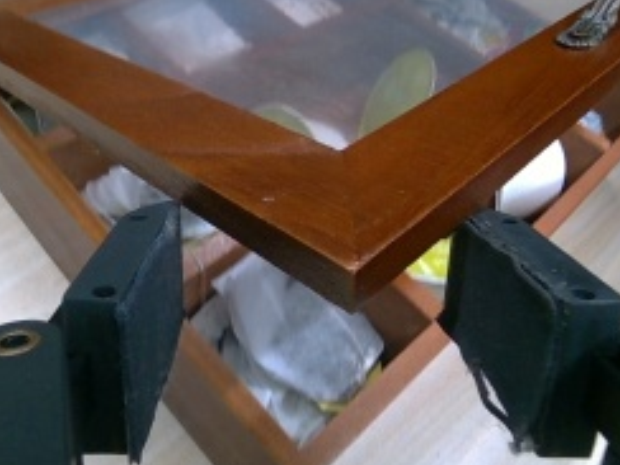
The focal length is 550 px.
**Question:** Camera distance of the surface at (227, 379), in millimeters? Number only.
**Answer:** 141

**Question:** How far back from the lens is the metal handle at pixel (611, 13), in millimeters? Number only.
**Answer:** 156

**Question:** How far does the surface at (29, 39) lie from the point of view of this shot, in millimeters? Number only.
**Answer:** 166

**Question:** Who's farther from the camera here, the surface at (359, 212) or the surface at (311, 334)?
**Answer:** surface at (311, 334)

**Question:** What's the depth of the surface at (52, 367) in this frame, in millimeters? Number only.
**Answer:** 61

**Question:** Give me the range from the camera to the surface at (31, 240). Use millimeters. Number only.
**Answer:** 204

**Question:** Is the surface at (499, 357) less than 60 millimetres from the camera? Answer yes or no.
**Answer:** no

